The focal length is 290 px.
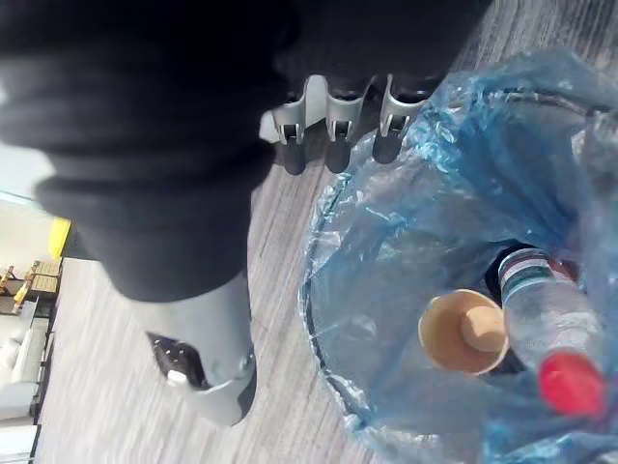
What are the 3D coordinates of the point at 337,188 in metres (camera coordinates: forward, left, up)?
(0.203, -0.025, 0.037)

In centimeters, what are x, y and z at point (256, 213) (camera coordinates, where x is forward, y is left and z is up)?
(95.8, 14.5, 9.3)

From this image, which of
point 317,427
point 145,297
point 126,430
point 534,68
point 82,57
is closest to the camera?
point 82,57

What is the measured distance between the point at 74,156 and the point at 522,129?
0.202 meters

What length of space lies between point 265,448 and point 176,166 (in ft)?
2.535

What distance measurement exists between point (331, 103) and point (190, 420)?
1.084 meters

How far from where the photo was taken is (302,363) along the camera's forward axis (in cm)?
63.0

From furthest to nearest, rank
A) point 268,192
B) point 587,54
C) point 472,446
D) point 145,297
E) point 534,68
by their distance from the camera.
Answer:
point 268,192, point 587,54, point 472,446, point 534,68, point 145,297

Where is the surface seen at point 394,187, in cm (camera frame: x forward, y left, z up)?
(21.6, -6.9, 4.0)

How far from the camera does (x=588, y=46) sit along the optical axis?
1.237 ft

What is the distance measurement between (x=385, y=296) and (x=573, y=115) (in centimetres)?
16.9

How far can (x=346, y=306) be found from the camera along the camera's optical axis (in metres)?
0.249

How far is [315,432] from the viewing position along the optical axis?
0.561 metres

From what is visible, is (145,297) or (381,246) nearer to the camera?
(145,297)

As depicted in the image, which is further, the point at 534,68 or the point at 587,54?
the point at 587,54

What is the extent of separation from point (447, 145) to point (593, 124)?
0.213 feet

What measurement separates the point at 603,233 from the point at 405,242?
119 mm

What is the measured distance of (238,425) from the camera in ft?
2.448

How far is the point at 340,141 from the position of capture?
0.545 ft

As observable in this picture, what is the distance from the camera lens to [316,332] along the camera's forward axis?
0.237m

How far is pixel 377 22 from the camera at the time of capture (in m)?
0.046

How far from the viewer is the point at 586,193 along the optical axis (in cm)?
15.3

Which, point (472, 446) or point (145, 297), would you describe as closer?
point (145, 297)
